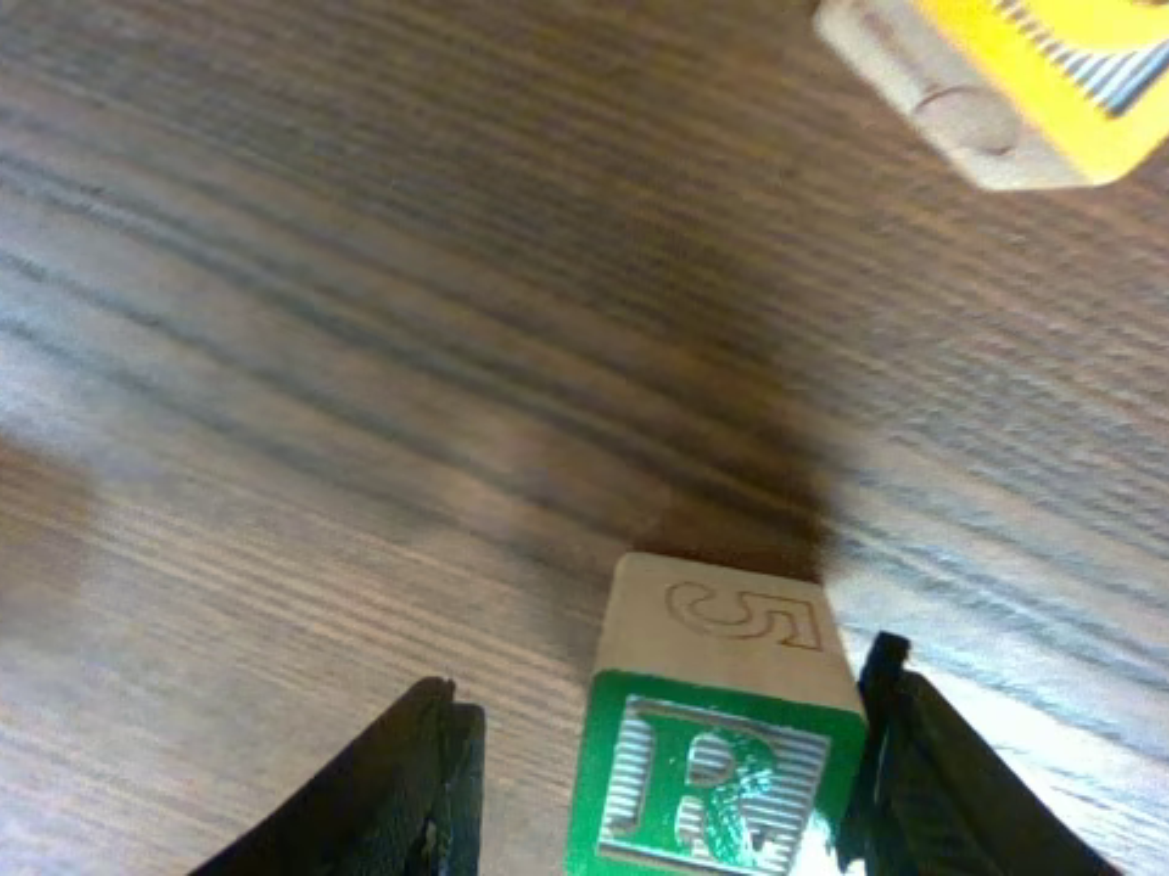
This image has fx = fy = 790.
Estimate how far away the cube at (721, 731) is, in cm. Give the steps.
True size ≈ 2.8 cm
Opposite edges: (589, 711), (860, 754)
Apparent size = √((860 − 589)² + (754 − 711)²) = 274 px
Distance = focal length × true size / apparent size = 790 × 2.8 / 274 = 8.1 cm
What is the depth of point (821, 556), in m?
0.112
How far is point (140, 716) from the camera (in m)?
0.130
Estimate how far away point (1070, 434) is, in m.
0.104
